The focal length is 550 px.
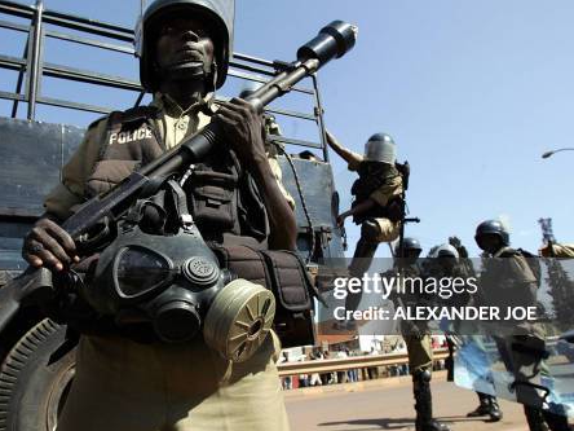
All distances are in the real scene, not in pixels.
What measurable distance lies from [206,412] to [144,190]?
2.21ft

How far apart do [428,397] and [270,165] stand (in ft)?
15.9

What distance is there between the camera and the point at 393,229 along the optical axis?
6.72 metres

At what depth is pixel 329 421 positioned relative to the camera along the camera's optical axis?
766 centimetres

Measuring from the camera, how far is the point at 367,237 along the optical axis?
21.4ft

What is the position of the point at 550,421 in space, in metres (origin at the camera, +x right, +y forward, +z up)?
(2.15, 4.68, -1.69)

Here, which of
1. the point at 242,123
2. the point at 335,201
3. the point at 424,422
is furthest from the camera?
the point at 424,422

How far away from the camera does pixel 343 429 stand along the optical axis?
6869mm

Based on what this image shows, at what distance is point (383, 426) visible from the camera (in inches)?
276

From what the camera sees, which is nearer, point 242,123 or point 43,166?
point 242,123

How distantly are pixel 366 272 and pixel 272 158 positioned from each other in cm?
489

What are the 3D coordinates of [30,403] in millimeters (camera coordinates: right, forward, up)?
(-1434, 2969, -1048)

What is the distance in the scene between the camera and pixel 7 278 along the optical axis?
3133 millimetres

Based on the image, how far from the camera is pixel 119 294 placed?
1.29 m

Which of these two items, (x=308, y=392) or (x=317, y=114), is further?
(x=308, y=392)

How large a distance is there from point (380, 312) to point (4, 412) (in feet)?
18.1

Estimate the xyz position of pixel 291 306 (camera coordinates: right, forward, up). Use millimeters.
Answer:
(12, 1572, -259)

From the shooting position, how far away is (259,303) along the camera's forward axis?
1303mm

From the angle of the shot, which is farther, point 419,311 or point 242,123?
point 419,311

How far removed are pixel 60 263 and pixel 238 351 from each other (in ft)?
1.79

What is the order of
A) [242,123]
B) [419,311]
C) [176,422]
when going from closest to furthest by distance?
[176,422] → [242,123] → [419,311]

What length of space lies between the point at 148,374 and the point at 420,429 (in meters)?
5.18

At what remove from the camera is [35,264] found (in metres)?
1.45
